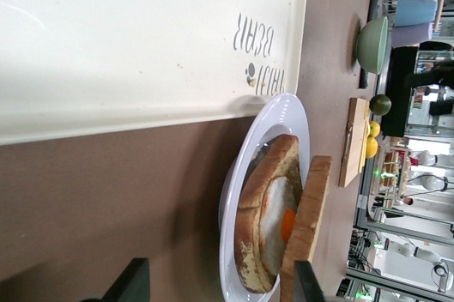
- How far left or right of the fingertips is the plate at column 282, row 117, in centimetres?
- right 4.9 cm
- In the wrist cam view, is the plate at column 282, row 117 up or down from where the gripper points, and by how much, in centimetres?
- up 8.9 cm
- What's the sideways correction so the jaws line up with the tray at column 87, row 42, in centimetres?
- left 6.1 cm
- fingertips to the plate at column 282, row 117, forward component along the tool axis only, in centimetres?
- roughly 16.8 cm
